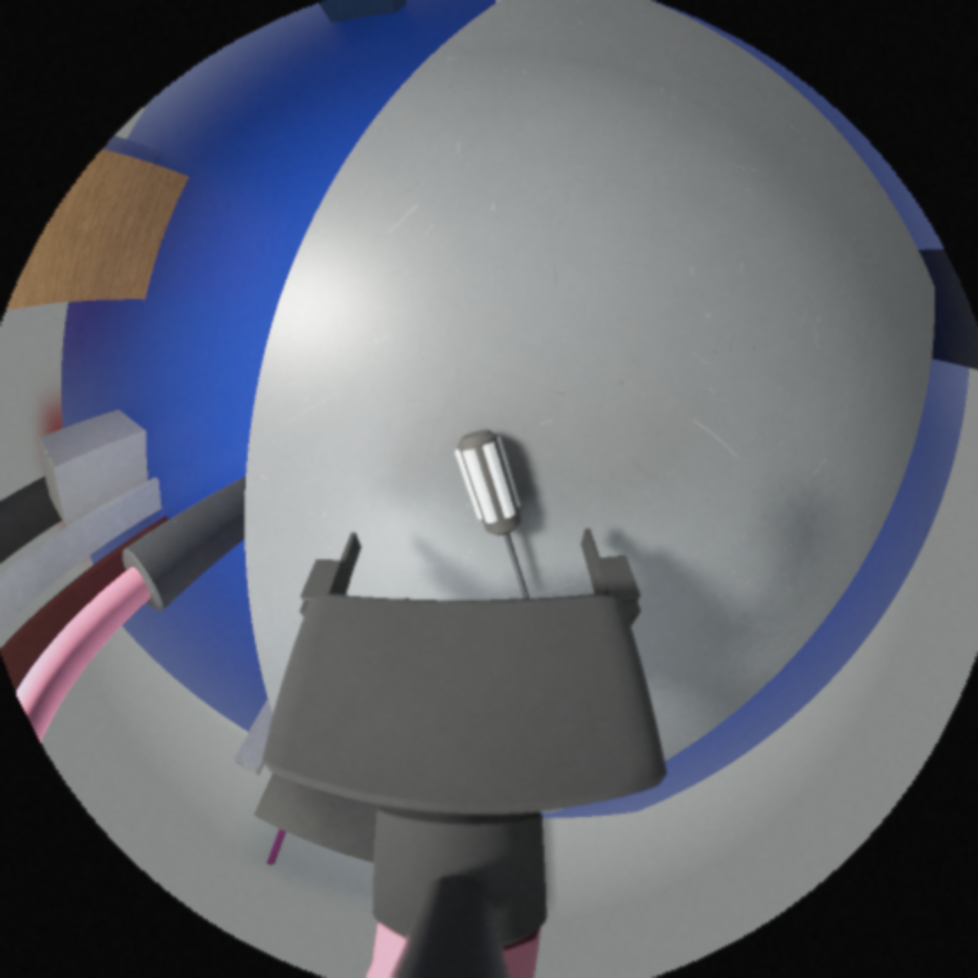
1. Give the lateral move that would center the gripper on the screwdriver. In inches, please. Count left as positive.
-0.4
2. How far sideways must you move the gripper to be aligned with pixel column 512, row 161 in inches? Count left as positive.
-0.9
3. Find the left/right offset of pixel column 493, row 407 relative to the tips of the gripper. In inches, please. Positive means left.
-0.5
